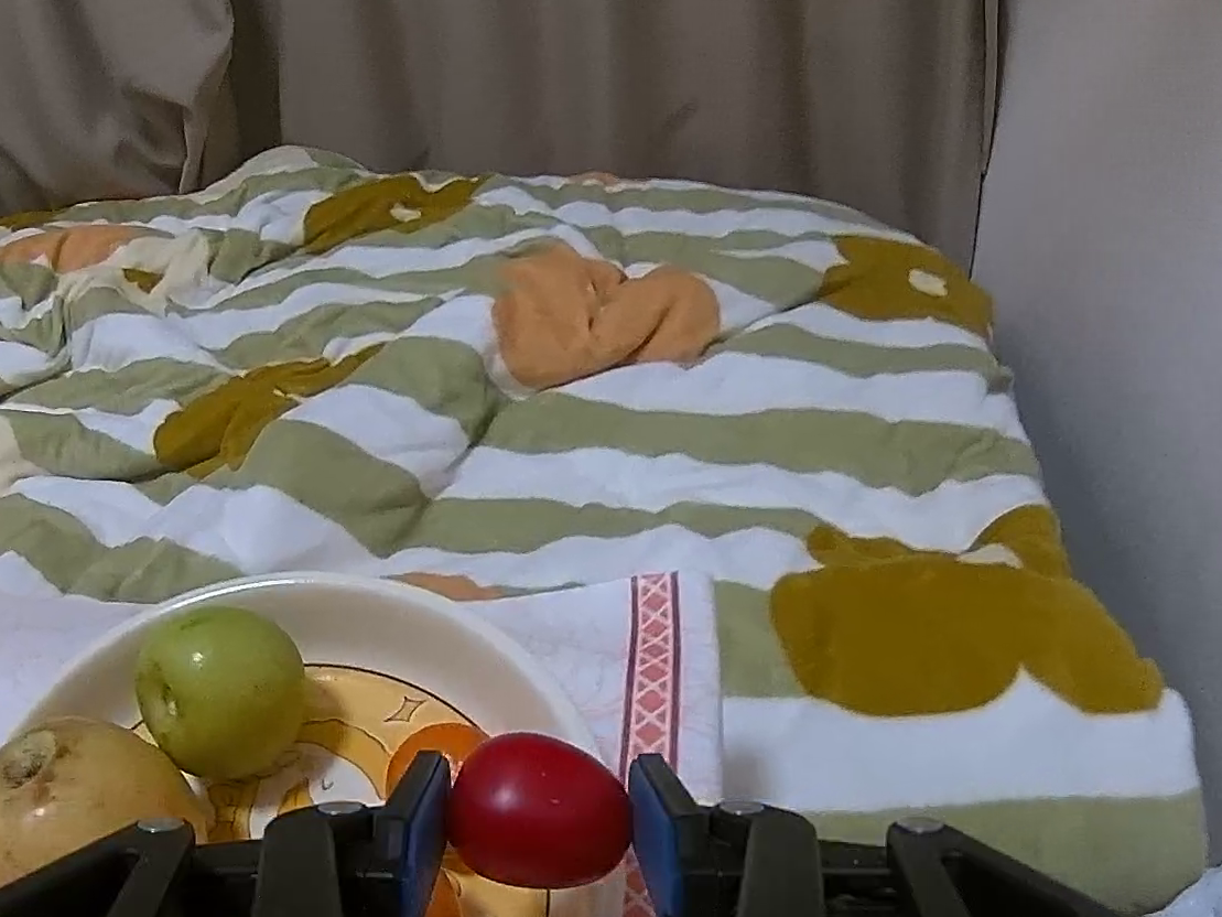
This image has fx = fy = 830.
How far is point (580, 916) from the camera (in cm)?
19.0
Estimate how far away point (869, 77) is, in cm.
100.4
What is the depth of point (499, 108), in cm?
115.1
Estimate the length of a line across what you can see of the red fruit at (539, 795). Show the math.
Actual size ≈ 2.6 cm
Edge pixels: (539, 734), (539, 887)
Size in pixels = 887 − 734 = 153 px
